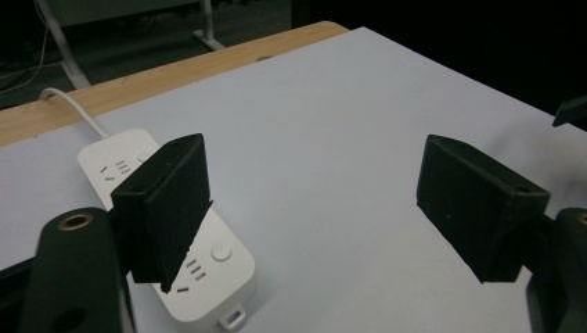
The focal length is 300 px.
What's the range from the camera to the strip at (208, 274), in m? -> 0.218
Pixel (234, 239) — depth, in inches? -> 9.4
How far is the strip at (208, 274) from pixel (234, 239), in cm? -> 3.3
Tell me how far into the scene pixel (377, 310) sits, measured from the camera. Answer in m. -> 0.241
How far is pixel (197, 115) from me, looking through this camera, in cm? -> 38.9
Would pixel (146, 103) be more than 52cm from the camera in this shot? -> no
